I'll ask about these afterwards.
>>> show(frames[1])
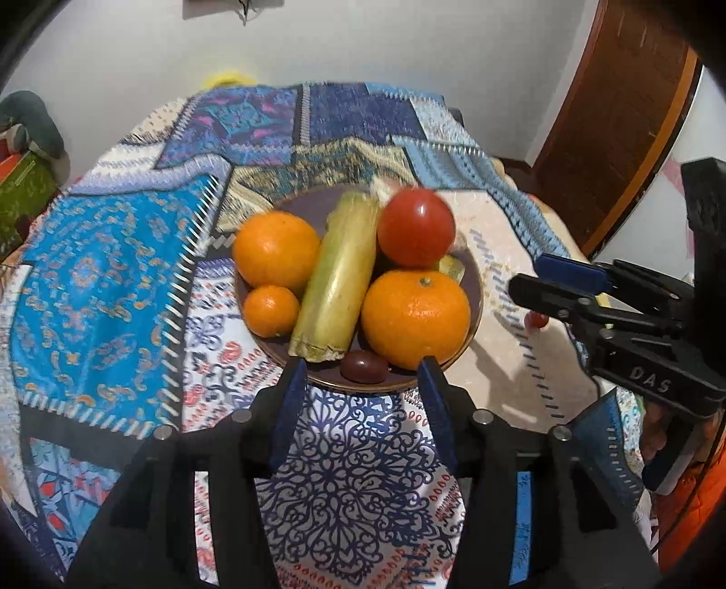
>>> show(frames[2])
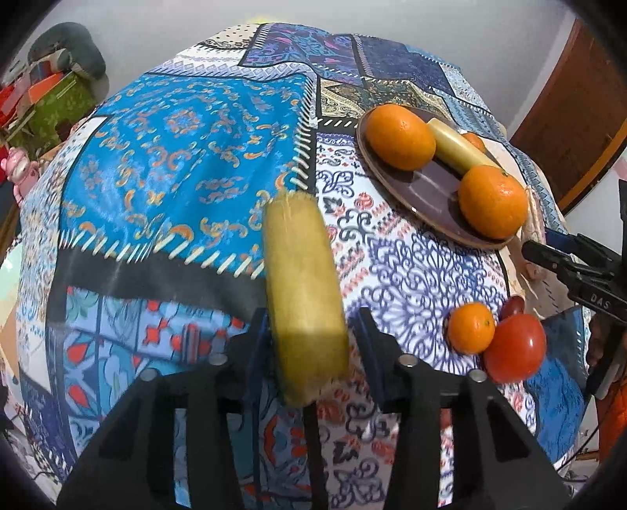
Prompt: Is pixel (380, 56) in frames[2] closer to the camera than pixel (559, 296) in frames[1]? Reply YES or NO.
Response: NO

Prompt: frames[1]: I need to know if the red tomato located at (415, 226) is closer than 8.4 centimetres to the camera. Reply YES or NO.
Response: NO

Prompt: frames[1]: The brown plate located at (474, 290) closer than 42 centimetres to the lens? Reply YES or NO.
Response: YES

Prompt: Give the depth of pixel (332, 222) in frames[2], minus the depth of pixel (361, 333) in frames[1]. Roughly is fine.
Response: -3 centimetres

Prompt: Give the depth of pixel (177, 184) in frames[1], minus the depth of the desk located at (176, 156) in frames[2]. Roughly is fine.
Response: 9 centimetres

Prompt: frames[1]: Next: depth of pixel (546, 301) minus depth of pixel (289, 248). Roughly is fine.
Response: -5 centimetres

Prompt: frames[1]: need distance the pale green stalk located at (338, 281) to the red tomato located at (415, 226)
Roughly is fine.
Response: 5 centimetres

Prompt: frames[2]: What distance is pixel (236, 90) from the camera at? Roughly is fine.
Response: 22 centimetres

